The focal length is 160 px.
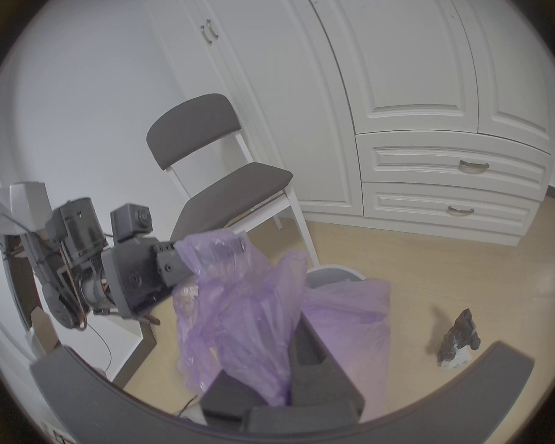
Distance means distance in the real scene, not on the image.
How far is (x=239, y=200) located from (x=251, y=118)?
1.471 feet

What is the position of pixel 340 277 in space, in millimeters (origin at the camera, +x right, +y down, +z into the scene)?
(163, 143, 377)

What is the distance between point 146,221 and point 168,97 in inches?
42.74

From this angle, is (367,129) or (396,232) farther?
(396,232)

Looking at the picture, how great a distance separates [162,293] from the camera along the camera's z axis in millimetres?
101

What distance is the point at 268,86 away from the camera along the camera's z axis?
46.9 cm

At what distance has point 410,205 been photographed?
492mm

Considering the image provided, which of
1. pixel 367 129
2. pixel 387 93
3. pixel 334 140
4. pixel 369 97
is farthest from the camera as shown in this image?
pixel 334 140

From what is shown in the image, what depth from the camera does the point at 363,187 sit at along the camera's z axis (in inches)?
22.34

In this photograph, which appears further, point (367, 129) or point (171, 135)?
point (171, 135)

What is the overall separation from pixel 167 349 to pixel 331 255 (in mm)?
958

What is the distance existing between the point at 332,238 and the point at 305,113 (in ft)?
1.834

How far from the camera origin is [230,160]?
883 millimetres

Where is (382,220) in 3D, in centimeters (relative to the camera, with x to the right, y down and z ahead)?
(47.0, -0.7, 62.5)

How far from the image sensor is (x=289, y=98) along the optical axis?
0.469 metres

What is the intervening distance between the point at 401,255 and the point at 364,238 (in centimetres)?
18.4

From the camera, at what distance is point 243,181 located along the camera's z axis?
0.495 m

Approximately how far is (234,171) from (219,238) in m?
0.605

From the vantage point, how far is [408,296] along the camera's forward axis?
410 millimetres

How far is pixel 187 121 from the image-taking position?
51.6cm

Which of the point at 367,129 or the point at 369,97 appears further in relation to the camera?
the point at 367,129

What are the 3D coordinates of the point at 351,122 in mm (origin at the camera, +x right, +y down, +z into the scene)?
(240, -322, 427)

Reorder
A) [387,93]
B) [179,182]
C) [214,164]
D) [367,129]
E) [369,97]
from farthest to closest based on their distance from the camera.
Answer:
[214,164] > [179,182] > [367,129] > [369,97] > [387,93]
